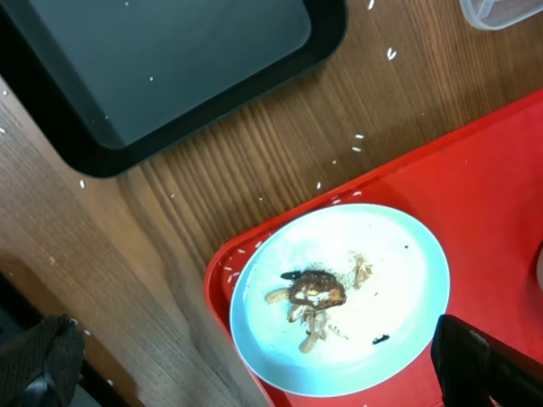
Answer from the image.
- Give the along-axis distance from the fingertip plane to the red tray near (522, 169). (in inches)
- approx. 8.4 in
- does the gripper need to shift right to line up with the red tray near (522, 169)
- yes
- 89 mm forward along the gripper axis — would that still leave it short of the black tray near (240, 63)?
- yes
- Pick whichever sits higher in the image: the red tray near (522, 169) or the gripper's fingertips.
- the red tray near (522, 169)
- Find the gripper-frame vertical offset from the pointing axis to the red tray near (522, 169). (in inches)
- 1.3 in down
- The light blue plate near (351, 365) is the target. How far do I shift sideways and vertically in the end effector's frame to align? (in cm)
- 8.7 cm right; 21.0 cm down
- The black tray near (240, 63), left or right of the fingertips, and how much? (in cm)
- 1.1 cm left
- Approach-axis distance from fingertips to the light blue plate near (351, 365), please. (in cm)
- approx. 16.7 cm
